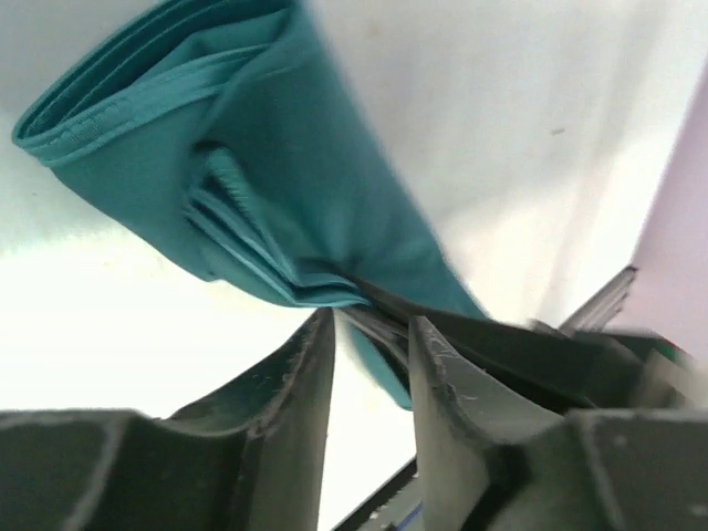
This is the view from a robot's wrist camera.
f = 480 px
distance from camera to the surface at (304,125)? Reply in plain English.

17.2 centimeters or so.

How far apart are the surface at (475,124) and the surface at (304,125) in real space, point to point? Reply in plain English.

About 12.2 centimeters apart.

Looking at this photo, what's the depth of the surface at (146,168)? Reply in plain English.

Approximately 14.0 centimeters.

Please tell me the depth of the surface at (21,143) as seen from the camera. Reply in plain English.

The surface at (21,143) sits about 11.9 centimeters away.

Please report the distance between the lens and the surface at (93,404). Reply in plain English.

I'd estimate 16.6 centimeters.

